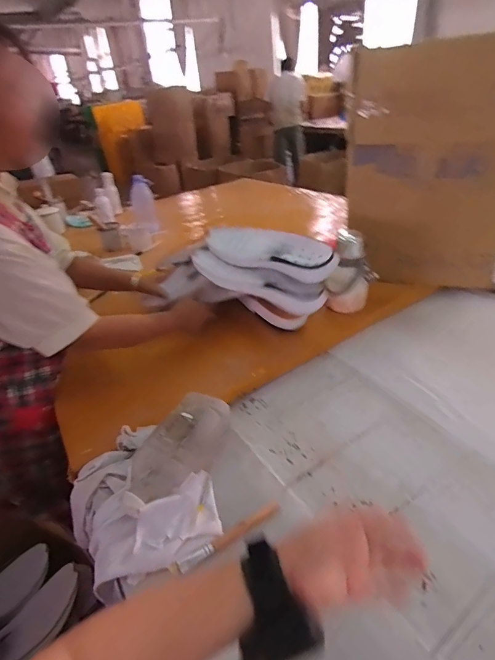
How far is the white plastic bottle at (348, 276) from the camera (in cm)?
90.2
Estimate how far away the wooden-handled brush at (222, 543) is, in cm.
51.2
